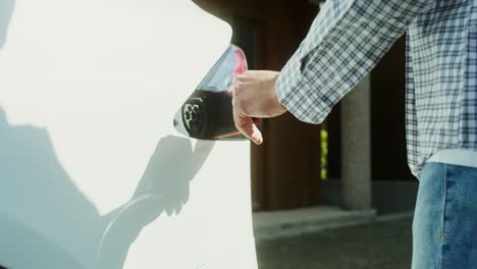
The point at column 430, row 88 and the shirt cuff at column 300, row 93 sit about 0.24 m from each other.
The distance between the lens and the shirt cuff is 1.70 m.
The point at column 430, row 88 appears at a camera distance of 1.61 m.
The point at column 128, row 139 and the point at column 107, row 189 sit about 0.11 m from each other.
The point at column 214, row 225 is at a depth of 2.00 m.
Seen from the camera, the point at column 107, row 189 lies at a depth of 1.75 m.
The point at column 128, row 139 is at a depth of 1.79 m.
